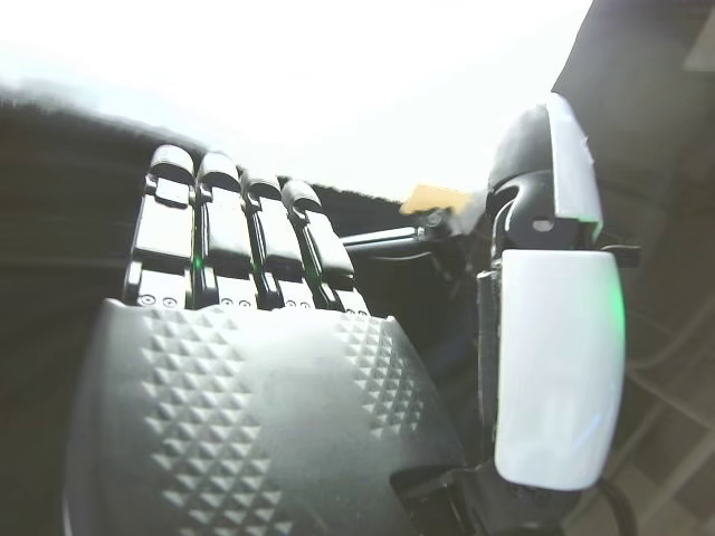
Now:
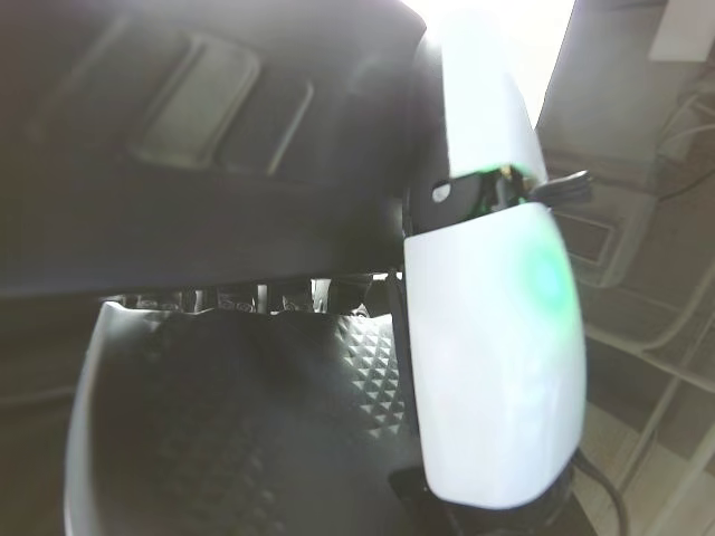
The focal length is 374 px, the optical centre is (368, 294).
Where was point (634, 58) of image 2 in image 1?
[669, 68]
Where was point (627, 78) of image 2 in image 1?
[659, 88]
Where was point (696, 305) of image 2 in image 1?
[693, 330]
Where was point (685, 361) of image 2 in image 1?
[673, 385]
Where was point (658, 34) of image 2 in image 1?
[698, 44]
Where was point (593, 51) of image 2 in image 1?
[629, 56]
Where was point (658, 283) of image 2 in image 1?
[658, 303]
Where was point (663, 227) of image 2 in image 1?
[671, 246]
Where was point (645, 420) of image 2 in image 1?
[623, 440]
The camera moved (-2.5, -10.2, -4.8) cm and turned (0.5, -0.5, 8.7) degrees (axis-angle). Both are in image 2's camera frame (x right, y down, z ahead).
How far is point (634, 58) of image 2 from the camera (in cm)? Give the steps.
In image 1: (669, 68)
Lens distortion: too large to triangulate
Depth by eye ≈ 157.0 cm
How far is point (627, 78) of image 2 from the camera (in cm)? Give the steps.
In image 1: (659, 88)
Lens distortion: too large to triangulate
Depth by eye ≈ 160.9 cm
